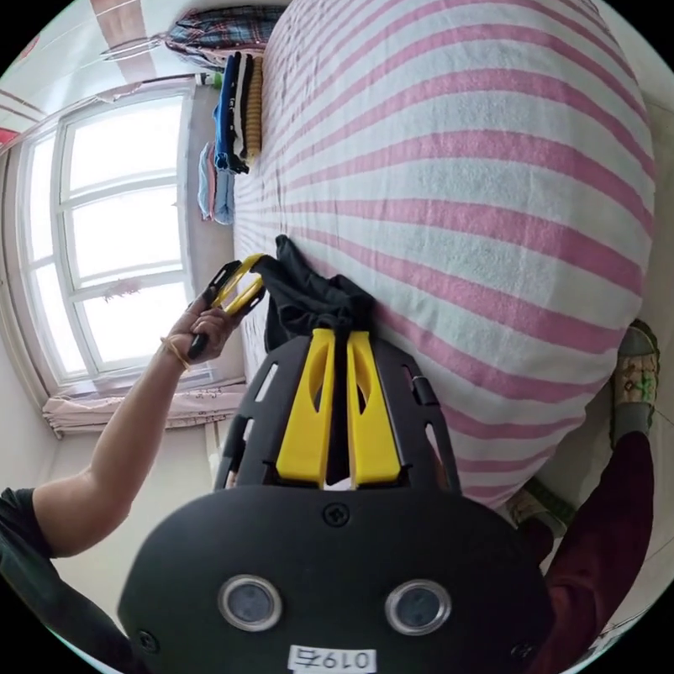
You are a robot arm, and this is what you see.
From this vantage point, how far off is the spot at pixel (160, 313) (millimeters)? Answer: 2107 mm.
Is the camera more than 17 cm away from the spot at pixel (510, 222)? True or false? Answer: False.
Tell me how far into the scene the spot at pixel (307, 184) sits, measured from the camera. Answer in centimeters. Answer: 28.6 cm.
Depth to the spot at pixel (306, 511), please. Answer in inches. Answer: 1.8 in.
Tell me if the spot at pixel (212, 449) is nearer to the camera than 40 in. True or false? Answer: False.
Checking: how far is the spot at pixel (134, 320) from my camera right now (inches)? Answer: 78.3 in.
